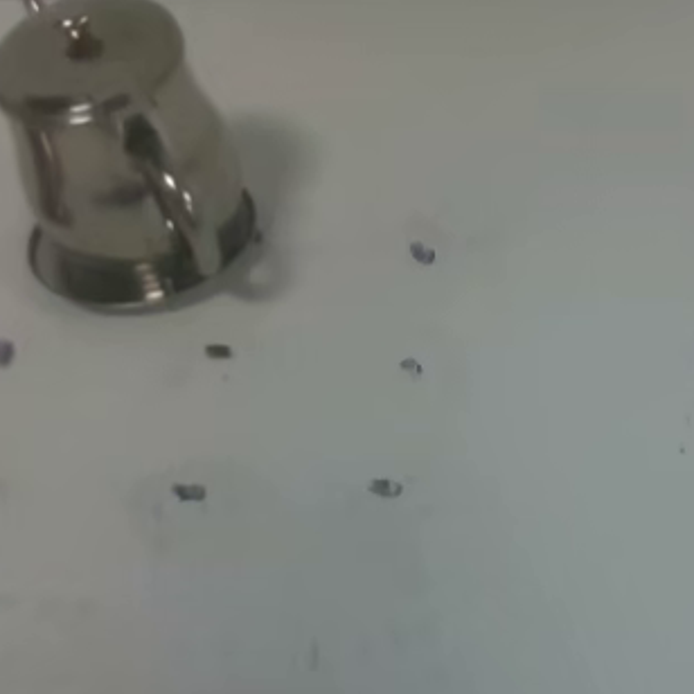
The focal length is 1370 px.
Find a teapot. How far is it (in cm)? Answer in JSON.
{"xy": [109, 170], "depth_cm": 52.5}
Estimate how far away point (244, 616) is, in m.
0.454
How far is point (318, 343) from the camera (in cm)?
53.4
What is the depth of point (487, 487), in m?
0.483
